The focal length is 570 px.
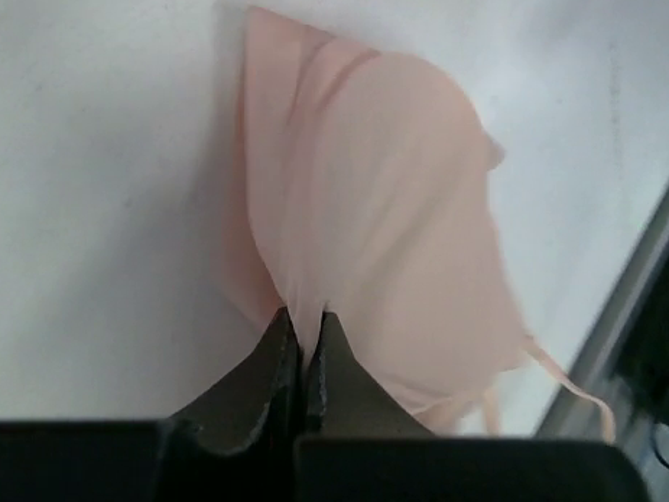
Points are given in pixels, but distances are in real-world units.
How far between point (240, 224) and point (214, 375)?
47 mm

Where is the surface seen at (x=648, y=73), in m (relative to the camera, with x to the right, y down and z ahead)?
(0.161, -0.091, 0.288)

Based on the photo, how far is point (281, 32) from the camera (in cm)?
17.7

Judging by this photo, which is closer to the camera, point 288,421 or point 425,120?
point 288,421

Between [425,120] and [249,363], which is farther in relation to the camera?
[425,120]

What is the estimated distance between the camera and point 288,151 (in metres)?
0.173

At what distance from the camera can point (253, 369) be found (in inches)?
4.00

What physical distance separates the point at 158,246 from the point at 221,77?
54 mm

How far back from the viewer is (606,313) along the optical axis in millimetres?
278

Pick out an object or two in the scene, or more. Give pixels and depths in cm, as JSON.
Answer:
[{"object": "pink fabric", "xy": [380, 193], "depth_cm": 19.0}]

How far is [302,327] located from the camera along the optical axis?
0.130 m

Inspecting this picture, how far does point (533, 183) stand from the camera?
245 millimetres

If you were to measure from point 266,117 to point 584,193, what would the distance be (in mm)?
166

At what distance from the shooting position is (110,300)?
0.156m

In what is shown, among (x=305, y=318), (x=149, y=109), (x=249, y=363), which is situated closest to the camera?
(x=249, y=363)

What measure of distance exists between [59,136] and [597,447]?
5.93 inches

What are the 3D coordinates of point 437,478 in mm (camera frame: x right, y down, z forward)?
(6, 13, 32)

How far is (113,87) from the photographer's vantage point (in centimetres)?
15.5
